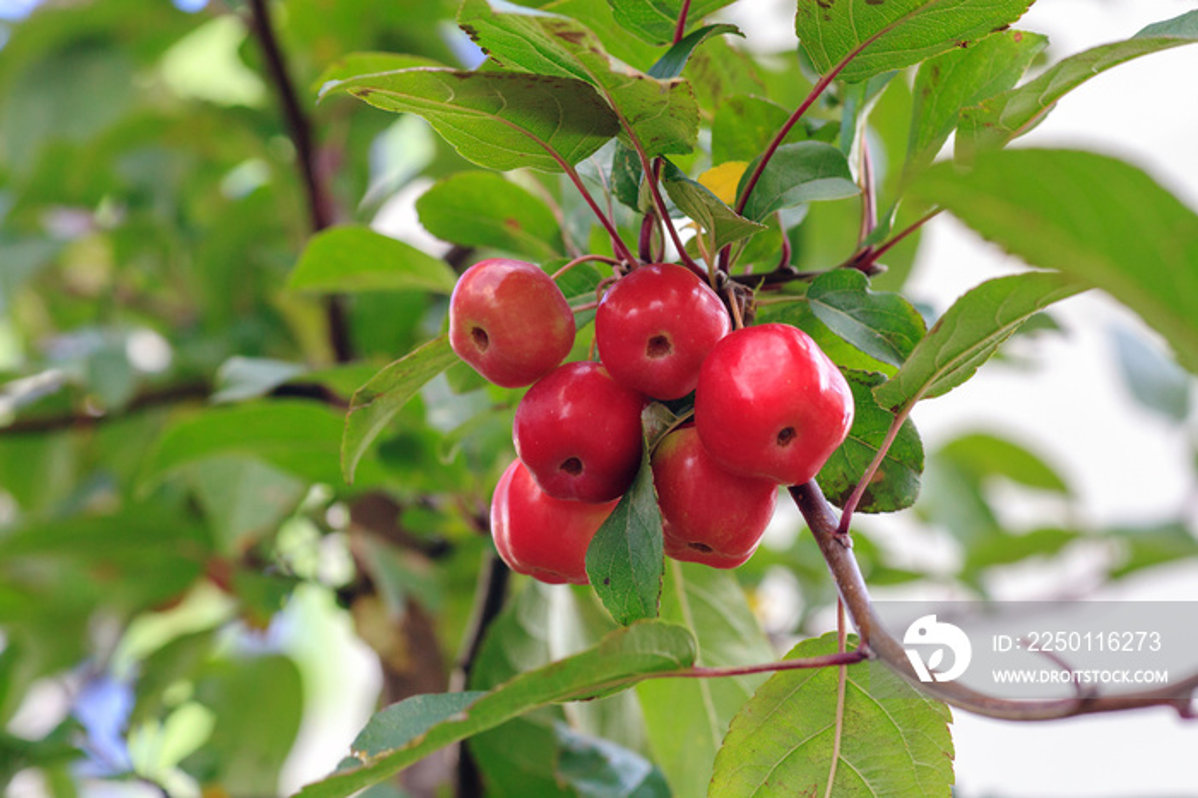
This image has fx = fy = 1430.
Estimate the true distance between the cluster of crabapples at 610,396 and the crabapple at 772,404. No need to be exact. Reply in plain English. I'd say 4 cm.
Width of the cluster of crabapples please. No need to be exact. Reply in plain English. About 7 cm.
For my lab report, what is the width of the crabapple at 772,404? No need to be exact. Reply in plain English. Maybe 3 cm.
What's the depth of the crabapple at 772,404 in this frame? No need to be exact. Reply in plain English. It's about 23 cm away.
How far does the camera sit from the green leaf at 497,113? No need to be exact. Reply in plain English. 25 cm or so.
